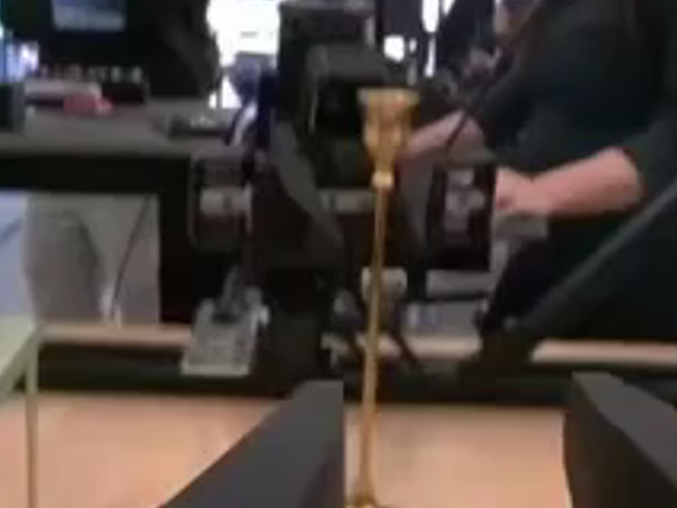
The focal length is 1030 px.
Prompt: If I'm looking through this camera, how far away is the spot at pixel (335, 103)?
Response: 592 millimetres

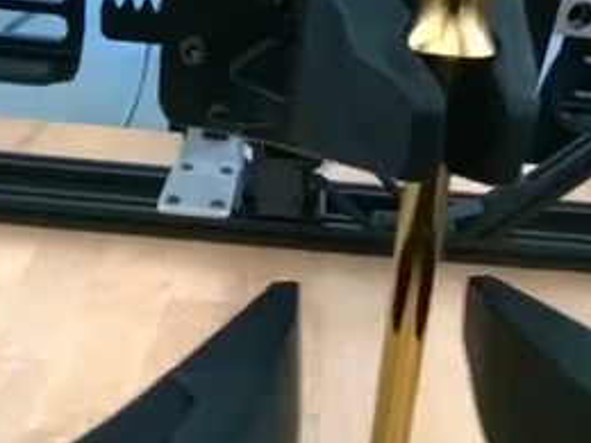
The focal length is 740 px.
Prompt: If I'm looking through this camera, how far away is the spot at pixel (157, 425)?
Response: 65 millimetres

